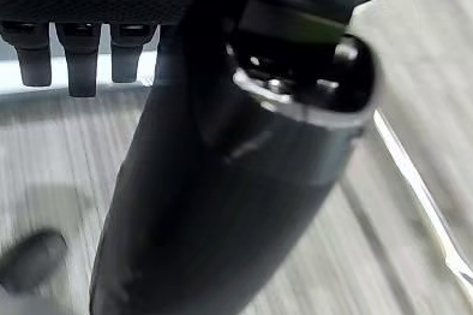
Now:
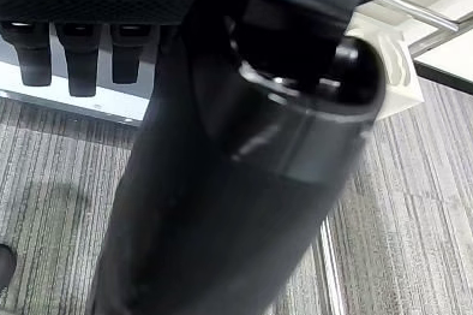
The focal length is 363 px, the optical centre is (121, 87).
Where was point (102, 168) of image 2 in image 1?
hidden
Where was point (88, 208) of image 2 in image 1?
hidden
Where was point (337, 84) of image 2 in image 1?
on the gripper
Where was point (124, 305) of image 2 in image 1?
on the gripper
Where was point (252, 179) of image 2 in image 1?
on the gripper
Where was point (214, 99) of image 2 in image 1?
on the gripper
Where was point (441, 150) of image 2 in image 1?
[435, 11]
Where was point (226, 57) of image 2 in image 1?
on the gripper
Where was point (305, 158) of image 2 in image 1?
on the gripper
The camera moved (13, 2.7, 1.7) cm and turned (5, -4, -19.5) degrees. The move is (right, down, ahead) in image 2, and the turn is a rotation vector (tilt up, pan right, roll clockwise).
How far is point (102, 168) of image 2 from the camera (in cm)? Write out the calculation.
Same point in image 1: hidden, so can't triangulate
Depth ~ 63.2 cm
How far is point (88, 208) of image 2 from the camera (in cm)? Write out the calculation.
Same point in image 1: hidden, so can't triangulate
Depth ~ 59.8 cm
